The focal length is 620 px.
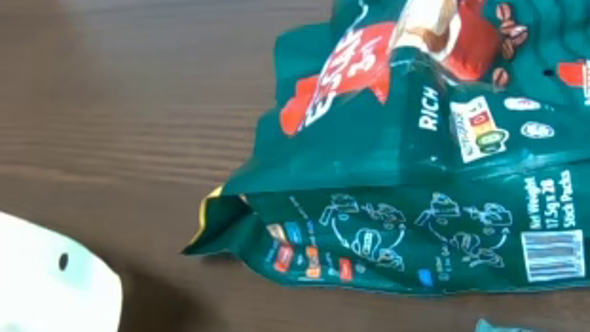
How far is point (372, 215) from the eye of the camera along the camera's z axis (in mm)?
254

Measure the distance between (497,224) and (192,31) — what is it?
35.9 centimetres

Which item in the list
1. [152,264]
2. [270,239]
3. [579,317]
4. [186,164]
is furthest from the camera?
[186,164]

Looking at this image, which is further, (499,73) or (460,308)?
(499,73)

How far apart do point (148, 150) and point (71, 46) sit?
0.191m

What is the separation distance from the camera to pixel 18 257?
292mm

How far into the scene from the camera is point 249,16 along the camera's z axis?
527 mm

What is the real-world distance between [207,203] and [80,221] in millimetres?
124

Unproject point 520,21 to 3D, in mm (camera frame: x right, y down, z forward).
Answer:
(112, -71, 301)

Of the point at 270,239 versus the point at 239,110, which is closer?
the point at 270,239

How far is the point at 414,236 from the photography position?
0.834 ft

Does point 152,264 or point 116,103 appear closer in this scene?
point 152,264

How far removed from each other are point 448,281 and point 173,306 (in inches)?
5.25

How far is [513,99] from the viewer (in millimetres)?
258

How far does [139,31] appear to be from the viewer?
0.544m

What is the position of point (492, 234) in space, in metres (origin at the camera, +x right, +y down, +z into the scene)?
(0.079, 0.027, 0.239)

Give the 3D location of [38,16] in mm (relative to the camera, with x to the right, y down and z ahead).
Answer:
(-236, -138, 608)

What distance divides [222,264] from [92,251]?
79 mm

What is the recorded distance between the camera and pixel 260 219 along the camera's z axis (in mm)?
279

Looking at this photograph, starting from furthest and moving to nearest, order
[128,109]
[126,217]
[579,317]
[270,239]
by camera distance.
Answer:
1. [128,109]
2. [126,217]
3. [270,239]
4. [579,317]

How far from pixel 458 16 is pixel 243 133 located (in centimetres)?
16.0

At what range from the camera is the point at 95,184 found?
391 millimetres

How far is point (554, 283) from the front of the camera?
0.250 meters
